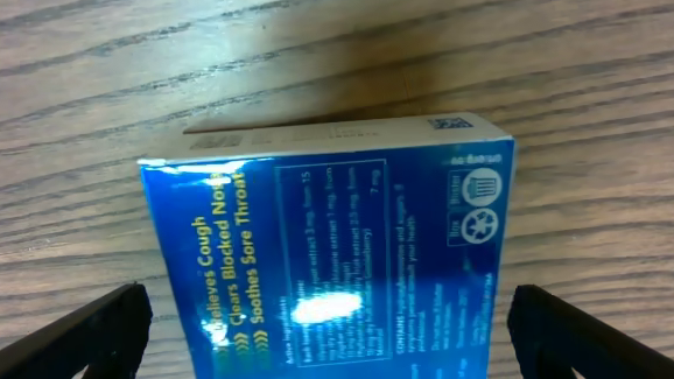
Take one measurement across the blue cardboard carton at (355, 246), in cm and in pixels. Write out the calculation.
Actual size ≈ 7.9 cm
Edges: (161, 246), (502, 246)
Apparent size = 502 − 161 = 341 px
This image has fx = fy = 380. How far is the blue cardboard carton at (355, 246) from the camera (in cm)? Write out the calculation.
Distance from the camera = focal length × actual size / apparent size = 380 × 7.9 / 341 = 8.8 cm
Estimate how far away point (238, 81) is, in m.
0.103
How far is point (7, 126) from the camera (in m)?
0.106
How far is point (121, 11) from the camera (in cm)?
9.6
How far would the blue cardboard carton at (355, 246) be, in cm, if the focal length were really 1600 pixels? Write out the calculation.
Distance from the camera = focal length × actual size / apparent size = 1600 × 7.9 / 341 = 37.1 cm
